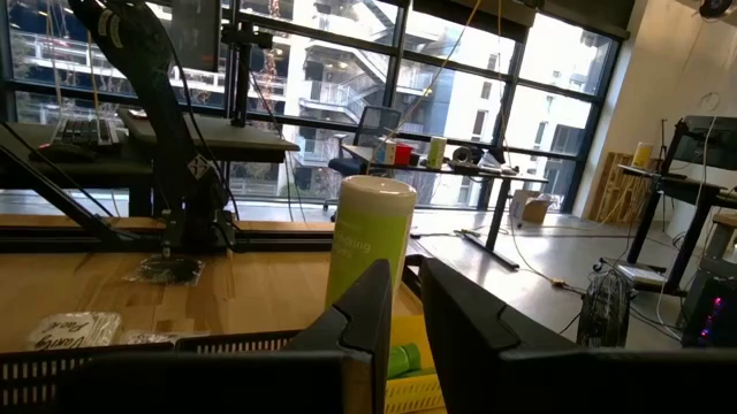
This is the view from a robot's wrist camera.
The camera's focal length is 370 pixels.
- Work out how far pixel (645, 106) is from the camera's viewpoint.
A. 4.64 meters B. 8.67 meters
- A.
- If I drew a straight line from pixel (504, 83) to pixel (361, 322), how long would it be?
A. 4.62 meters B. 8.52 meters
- A.
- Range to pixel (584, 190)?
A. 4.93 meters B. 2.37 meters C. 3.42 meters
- A.
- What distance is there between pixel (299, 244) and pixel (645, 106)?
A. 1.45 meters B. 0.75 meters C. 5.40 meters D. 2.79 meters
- C.
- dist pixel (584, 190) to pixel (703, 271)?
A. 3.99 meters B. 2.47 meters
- B.
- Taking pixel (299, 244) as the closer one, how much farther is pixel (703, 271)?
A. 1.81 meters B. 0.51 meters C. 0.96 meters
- A.
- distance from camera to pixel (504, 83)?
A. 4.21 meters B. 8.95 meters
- A.
